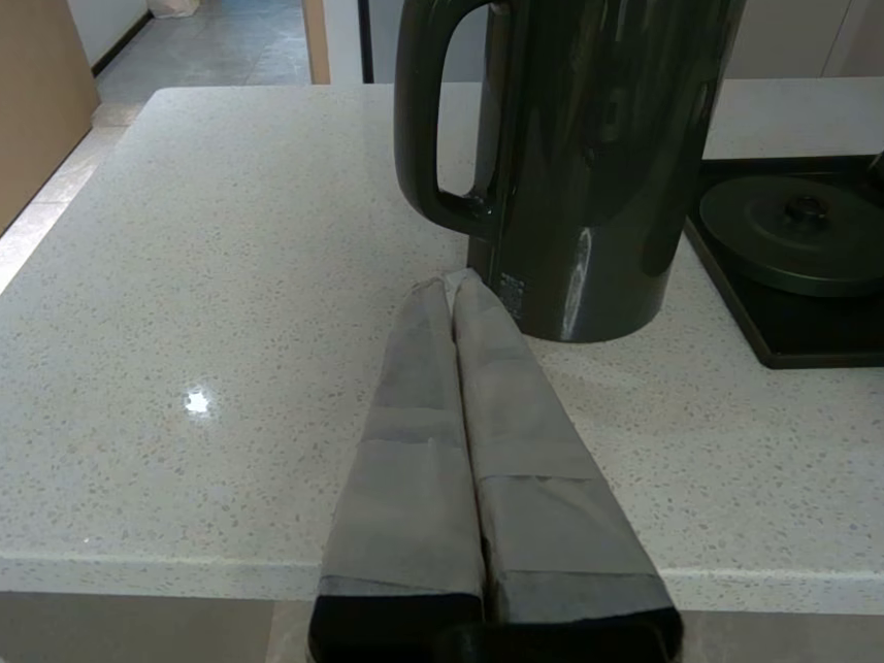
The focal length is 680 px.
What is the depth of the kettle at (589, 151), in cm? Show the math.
True span: about 17.2 cm
Endpoints: (394, 151), (704, 151)
Span in pixels = 704 - 394 = 310 px
Distance = focal length * true span / span in pixels = 680 * 17.2 / 310 = 37.7 cm
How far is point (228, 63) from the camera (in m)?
3.765
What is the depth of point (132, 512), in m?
0.371
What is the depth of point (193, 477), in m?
0.389
